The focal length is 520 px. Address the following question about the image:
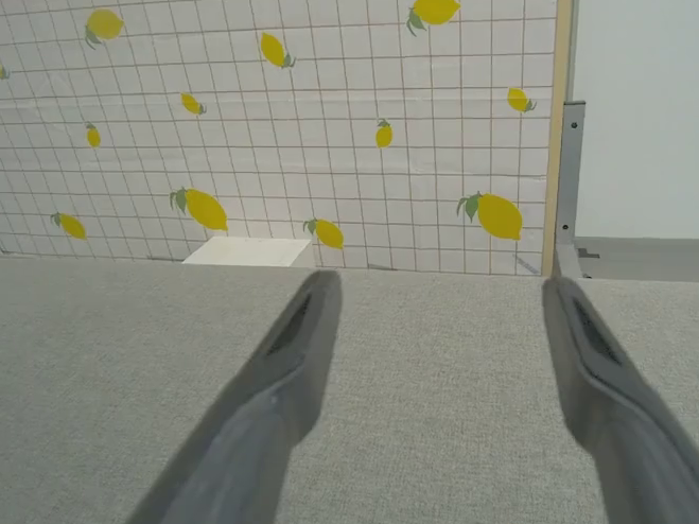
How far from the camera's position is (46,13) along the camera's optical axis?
1000 mm

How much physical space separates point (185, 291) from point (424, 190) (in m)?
0.565

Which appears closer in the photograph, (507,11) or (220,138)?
(507,11)

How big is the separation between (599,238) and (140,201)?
0.981m

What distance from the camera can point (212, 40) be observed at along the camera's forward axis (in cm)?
93.3

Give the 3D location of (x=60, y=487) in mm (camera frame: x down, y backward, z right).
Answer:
(119, -300, -151)

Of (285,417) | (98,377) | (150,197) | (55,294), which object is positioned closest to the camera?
(285,417)

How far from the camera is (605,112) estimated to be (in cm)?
95.1

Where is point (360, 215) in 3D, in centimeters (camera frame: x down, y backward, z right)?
(-8.9, -101.6, 2.3)

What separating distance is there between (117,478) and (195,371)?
8.6cm

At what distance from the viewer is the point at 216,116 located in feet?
3.293

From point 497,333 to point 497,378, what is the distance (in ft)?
0.164

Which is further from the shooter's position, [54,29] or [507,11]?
[54,29]

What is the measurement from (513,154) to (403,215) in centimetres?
23.7

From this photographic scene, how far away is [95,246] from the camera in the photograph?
126.4cm

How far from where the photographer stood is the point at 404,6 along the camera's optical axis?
31.84 inches

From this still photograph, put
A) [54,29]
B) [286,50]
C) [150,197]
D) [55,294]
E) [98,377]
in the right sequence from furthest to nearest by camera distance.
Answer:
1. [150,197]
2. [54,29]
3. [286,50]
4. [55,294]
5. [98,377]

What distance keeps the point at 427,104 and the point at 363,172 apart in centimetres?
17.6

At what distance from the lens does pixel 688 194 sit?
0.973 metres

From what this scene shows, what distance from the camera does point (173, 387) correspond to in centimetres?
36.1

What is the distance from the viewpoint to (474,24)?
78.9 cm

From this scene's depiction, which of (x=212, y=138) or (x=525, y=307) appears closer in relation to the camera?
(x=525, y=307)

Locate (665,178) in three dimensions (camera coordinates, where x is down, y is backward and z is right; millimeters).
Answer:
(-166, -973, 635)
